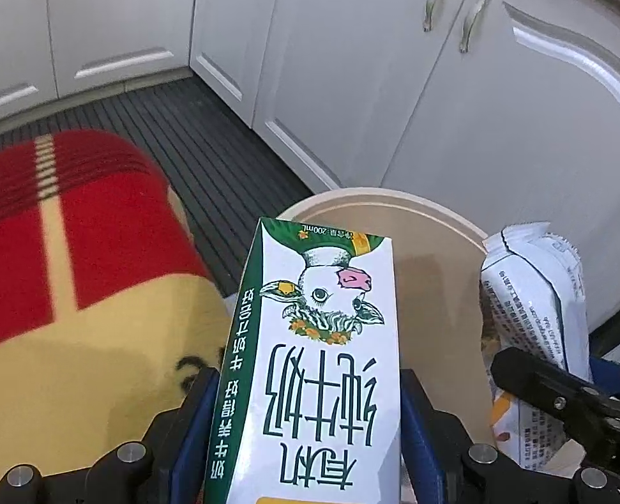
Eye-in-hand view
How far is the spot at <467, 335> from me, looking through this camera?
38.7 centimetres.
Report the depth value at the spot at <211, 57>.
109.9 centimetres.
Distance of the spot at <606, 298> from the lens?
42.8 centimetres.
